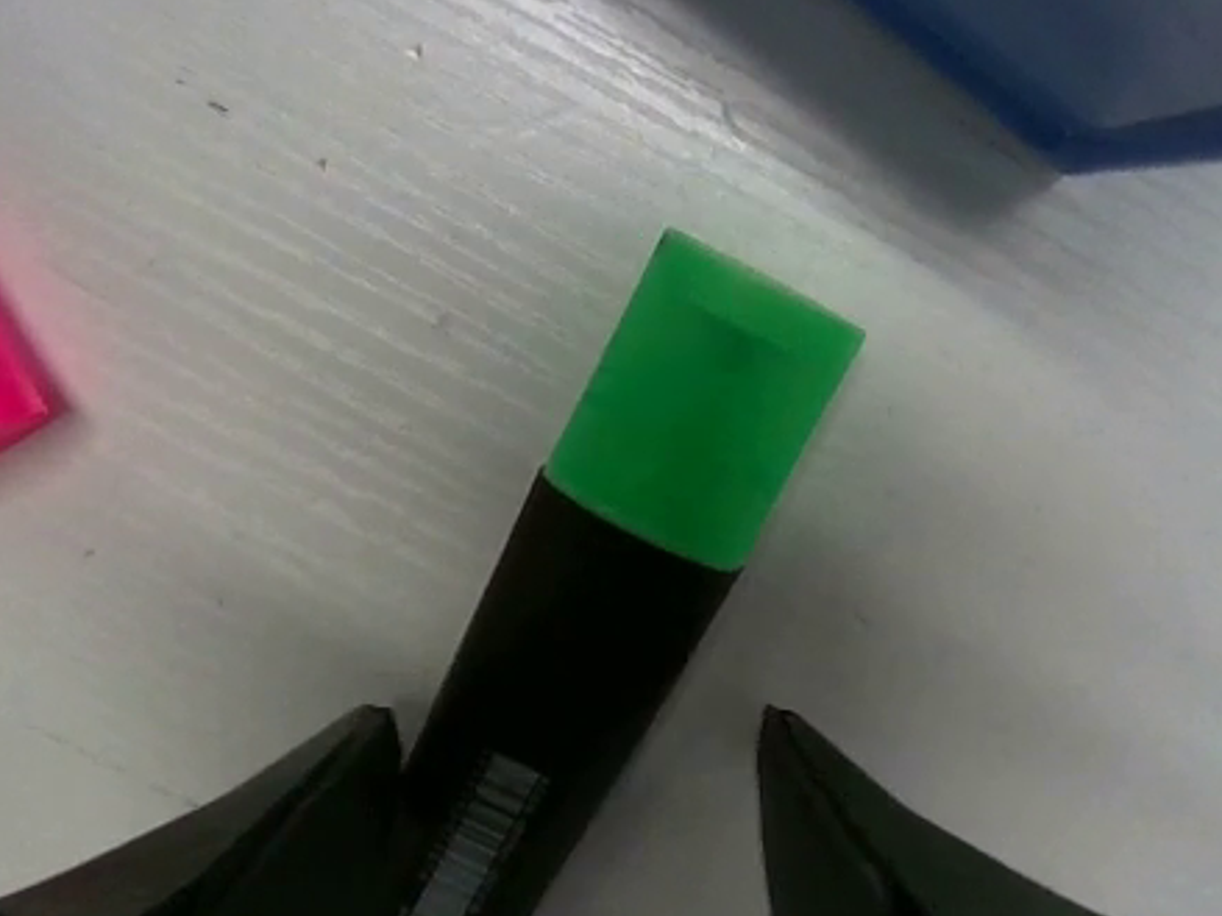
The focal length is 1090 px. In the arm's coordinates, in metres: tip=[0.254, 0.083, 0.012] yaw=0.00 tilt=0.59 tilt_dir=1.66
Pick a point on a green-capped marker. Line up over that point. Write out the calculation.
Green-capped marker: at (622, 569)
Where the gripper would land: (575, 733)
Offset right in the image ≈ 0.007 m
Offset up in the image ≈ 0.027 m
Image right, in the arm's axes = (cos(yaw), sin(yaw)) = (cos(0.00), sin(0.00)) = (1.000, 0.000)
Image up, in the arm's axes = (-sin(yaw), cos(yaw)) = (0.000, 1.000)
Move = offset right · image right + offset up · image up = 0.007 · (1.000, 0.000) + 0.027 · (0.000, 1.000) = (0.007, 0.027) m
New position = tip + move = (0.254, 0.083) + (0.007, 0.027) = (0.261, 0.110) m
Distance to move = √(0.007² + 0.027²) = 0.028 m
Lined up to begin with (within 0.02 m)? 0.028 ≥ 0.02, so no
